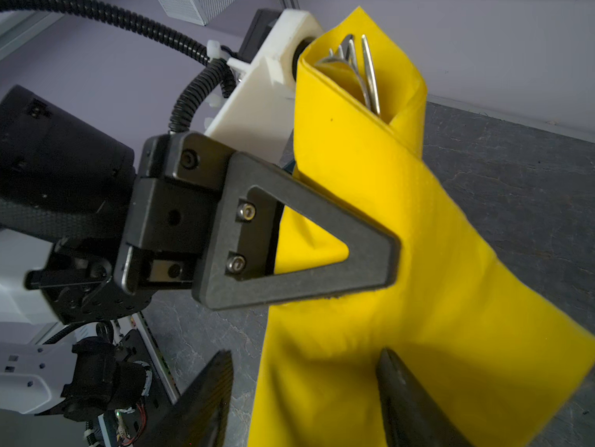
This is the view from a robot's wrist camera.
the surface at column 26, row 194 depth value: 12.0 cm
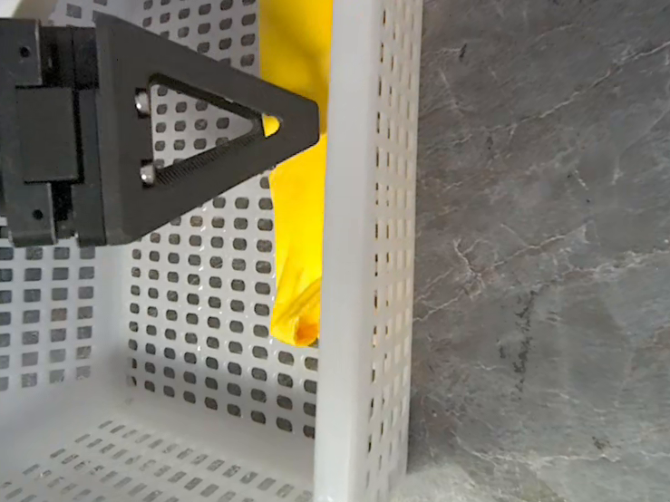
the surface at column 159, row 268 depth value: 34.1 cm
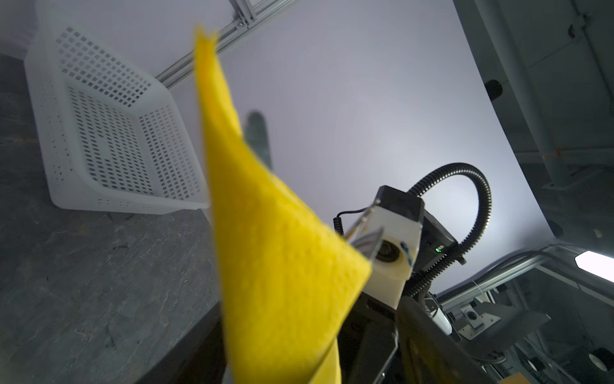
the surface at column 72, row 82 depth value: 43.4 cm
